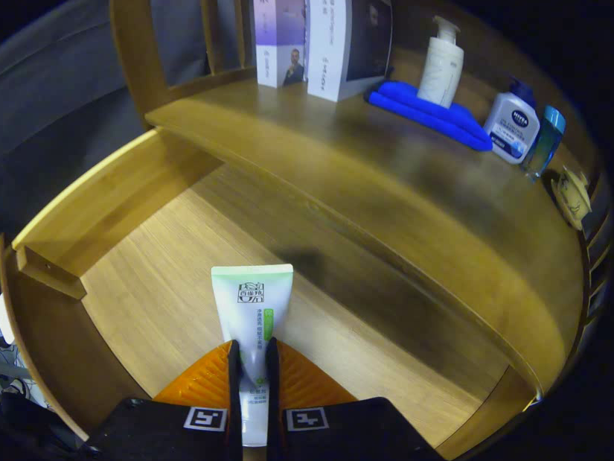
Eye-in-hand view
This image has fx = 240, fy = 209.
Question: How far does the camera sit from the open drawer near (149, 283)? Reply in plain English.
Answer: The camera is 18.7 cm from the open drawer near (149, 283).

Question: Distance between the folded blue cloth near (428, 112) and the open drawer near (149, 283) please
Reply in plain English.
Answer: Somewhere around 33.7 cm.

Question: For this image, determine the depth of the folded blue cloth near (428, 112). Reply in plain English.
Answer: About 19.8 cm from the camera.

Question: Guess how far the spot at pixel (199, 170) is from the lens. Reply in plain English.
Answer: 25.3 cm or so.

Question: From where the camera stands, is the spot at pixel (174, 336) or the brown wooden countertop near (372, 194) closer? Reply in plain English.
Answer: I'd say the brown wooden countertop near (372, 194).

